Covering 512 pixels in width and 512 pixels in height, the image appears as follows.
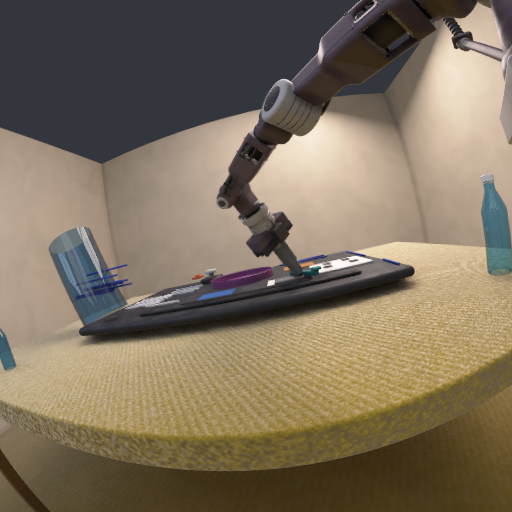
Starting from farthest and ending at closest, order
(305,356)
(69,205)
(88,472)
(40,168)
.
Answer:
1. (69,205)
2. (40,168)
3. (88,472)
4. (305,356)

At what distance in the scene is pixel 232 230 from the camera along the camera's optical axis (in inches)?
114.99

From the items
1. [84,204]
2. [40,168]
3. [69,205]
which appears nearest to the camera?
[40,168]

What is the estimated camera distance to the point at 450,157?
1.841 metres

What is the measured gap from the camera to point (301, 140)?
2.770 meters

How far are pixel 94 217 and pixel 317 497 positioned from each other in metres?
3.407

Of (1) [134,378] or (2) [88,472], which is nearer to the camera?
(1) [134,378]

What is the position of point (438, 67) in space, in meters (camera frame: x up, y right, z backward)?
(1.721, 1.666, -1.456)

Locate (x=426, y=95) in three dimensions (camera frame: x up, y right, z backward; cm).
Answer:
(162.5, 172.6, -182.7)

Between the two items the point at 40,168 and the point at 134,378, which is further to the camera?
the point at 40,168

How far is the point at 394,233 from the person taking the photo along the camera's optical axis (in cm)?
274.8

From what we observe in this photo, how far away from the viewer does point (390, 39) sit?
0.573 ft

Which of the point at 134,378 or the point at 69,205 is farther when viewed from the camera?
the point at 69,205

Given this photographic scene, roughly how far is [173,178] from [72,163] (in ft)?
4.362

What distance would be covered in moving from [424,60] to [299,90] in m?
2.659

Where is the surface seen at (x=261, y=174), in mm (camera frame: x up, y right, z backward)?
(937, 63, -2843)

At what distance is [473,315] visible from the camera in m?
0.287

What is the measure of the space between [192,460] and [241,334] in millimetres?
306

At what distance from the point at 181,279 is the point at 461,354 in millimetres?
3035

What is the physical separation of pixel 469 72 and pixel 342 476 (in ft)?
8.845

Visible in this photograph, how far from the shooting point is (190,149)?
9.497ft

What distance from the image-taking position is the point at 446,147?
6.071 feet

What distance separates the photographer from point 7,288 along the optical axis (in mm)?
1375
